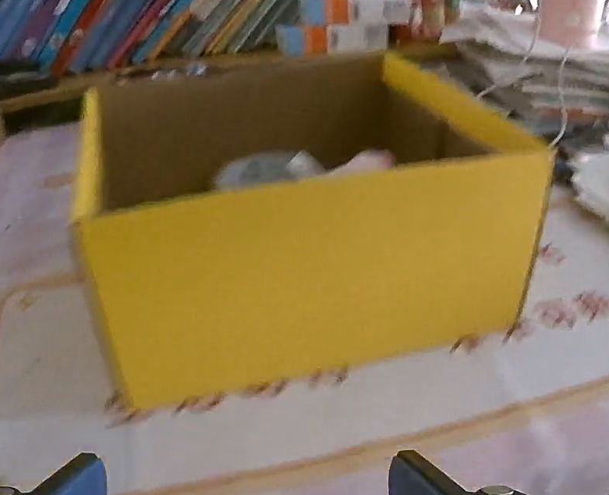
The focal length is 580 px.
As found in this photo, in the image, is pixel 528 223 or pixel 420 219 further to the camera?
pixel 528 223

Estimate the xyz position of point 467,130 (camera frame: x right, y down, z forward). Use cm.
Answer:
(10.3, -7.5, 35.6)

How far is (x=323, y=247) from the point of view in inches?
10.59

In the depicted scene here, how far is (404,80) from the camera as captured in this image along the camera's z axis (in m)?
0.43

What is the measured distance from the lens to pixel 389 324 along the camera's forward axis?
309mm

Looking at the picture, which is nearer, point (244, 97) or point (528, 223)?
point (528, 223)

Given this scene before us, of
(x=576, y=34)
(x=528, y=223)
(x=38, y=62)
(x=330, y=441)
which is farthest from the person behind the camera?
(x=38, y=62)

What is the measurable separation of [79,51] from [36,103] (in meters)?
0.10

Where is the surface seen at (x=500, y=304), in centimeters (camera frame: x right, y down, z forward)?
(11.6, 3.1, 32.9)

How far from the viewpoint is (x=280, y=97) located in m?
0.45

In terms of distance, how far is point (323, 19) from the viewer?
743 millimetres

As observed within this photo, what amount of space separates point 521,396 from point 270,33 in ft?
2.10

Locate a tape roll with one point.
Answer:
(256, 171)

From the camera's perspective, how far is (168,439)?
0.903 ft

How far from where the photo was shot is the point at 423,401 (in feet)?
0.97

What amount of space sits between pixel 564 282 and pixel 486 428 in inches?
6.11

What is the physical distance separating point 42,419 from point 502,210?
0.27 m

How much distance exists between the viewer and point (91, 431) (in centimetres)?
27.8
